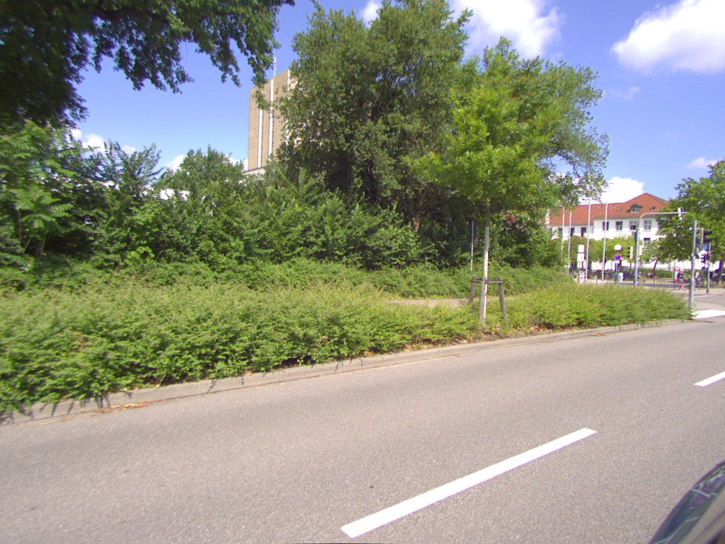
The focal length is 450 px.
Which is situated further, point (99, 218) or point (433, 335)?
point (99, 218)

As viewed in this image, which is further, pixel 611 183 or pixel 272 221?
pixel 611 183

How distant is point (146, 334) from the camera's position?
4.98m

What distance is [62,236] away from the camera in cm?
1017

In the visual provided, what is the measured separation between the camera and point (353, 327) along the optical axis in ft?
21.5

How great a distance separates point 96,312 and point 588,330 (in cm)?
1014

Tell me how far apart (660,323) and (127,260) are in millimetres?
14534

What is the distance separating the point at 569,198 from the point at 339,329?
100ft

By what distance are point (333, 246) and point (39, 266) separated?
26.9 ft

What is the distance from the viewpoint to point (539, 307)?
10.6m

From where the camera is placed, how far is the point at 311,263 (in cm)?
1383

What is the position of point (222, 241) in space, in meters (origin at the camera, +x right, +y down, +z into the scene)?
(-4.03, -0.84, 12.75)

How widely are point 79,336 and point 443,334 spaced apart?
560 cm

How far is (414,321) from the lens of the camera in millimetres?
7358

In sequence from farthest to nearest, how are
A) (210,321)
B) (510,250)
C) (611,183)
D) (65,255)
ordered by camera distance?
(611,183) > (510,250) > (65,255) > (210,321)

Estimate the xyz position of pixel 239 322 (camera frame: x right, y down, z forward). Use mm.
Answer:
(-1570, 609, 5661)

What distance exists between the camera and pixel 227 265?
471 inches

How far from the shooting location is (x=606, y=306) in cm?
1178

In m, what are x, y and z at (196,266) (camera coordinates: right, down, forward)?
(-4.32, -0.14, 11.51)

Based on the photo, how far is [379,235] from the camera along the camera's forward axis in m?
15.7

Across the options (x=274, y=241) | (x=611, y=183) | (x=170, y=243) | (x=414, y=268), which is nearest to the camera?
(x=170, y=243)

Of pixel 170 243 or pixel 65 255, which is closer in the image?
pixel 65 255

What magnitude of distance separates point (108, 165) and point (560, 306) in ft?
36.3
